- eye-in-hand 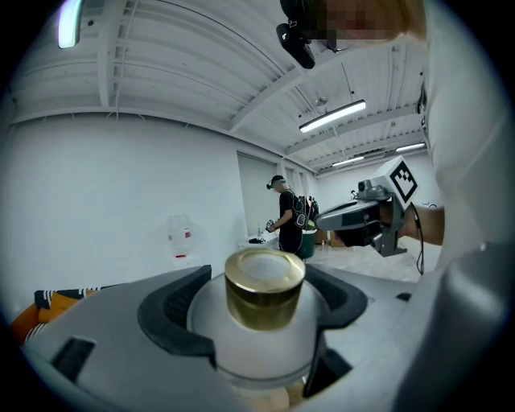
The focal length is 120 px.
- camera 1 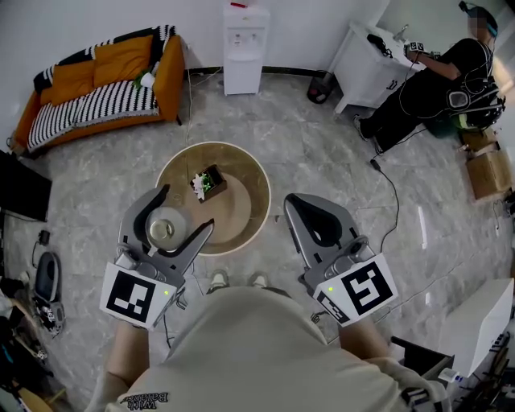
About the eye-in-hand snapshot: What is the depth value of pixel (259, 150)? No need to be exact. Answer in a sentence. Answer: I'd say 9 ft.
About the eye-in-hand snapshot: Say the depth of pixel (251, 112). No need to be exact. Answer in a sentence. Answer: The depth is 5 ft.
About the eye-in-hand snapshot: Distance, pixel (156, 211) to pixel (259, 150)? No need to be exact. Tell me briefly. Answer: roughly 8 ft
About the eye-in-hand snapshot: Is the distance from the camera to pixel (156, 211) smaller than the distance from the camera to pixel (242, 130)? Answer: Yes.
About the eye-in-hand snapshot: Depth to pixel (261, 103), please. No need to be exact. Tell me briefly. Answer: Looks like 5 ft.
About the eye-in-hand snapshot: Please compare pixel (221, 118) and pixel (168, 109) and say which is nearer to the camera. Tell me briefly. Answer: Pixel (168, 109), it seems.
